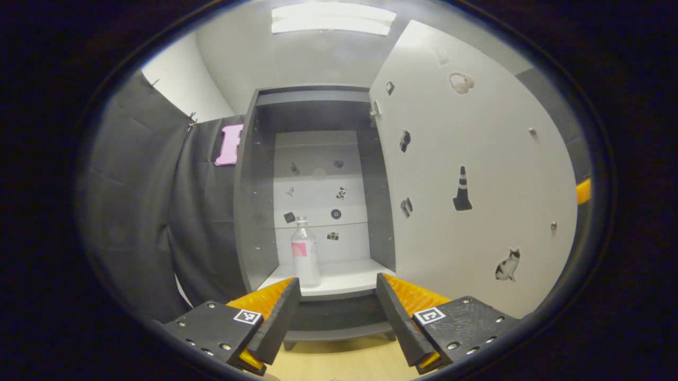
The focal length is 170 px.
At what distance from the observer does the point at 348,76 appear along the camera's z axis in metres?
1.97

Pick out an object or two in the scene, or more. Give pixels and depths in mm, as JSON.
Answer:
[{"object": "cabinet", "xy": [249, 211], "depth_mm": 399}]

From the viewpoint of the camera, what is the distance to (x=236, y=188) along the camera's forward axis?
0.35 m

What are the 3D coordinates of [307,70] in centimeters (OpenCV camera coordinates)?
(-43.8, -199.4, 178.7)

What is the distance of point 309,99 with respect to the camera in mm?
466

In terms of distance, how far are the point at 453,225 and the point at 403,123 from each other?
0.783 ft

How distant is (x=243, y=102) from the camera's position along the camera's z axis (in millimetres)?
2283

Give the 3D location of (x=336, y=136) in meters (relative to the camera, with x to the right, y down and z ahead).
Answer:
(-0.008, -0.310, 0.774)

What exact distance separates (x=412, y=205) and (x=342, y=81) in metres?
2.66

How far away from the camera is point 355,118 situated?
622 mm

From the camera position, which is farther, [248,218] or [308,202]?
[308,202]

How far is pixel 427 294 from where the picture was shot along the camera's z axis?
0.09 m

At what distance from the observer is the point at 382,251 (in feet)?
1.71

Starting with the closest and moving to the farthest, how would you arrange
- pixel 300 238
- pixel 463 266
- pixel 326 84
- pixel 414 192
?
1. pixel 463 266
2. pixel 414 192
3. pixel 300 238
4. pixel 326 84

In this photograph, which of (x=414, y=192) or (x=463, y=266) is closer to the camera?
(x=463, y=266)

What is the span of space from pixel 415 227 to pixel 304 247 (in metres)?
0.26

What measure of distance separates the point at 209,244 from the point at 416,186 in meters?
1.11

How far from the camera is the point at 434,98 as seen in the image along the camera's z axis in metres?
0.19
